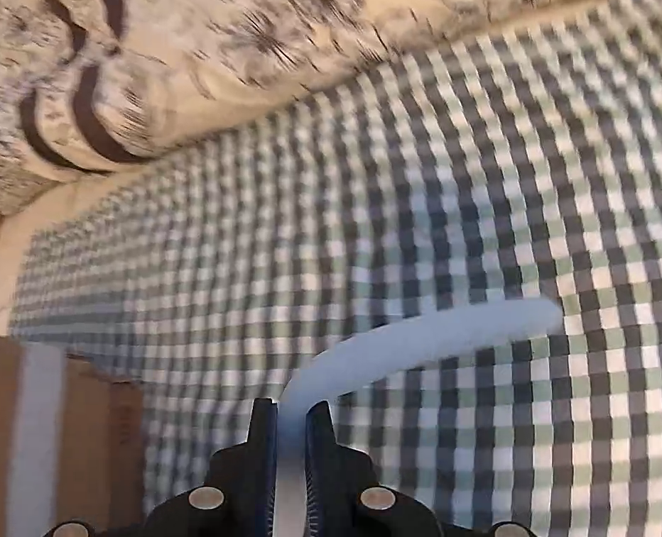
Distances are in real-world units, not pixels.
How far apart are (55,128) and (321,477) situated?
442mm

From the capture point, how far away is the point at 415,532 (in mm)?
68

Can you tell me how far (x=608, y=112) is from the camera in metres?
0.202

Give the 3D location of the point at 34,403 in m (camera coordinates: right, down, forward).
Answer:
(-0.179, 0.081, 0.213)

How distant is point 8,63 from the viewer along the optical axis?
51.2cm

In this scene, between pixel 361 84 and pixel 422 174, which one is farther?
pixel 361 84

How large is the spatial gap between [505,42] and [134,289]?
13.84 inches

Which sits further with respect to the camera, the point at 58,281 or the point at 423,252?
the point at 58,281

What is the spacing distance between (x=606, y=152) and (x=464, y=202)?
89mm

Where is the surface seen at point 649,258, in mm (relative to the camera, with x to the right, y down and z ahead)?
(156, -8, 173)

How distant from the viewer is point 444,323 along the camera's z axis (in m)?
0.117

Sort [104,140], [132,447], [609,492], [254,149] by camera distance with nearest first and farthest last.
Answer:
[609,492]
[132,447]
[254,149]
[104,140]

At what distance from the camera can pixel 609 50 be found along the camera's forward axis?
211 millimetres

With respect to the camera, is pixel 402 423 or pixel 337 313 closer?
pixel 402 423

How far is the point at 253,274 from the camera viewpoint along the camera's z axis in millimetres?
292

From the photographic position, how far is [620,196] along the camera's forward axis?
190mm

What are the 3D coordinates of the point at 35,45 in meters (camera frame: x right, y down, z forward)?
(-0.444, -0.361, 0.502)

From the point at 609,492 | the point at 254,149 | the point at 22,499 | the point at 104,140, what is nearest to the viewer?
the point at 609,492

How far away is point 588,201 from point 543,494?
144mm

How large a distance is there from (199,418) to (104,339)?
5.97 inches

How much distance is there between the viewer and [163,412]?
291 millimetres

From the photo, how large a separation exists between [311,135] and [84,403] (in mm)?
247

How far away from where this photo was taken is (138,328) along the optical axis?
13.36 inches
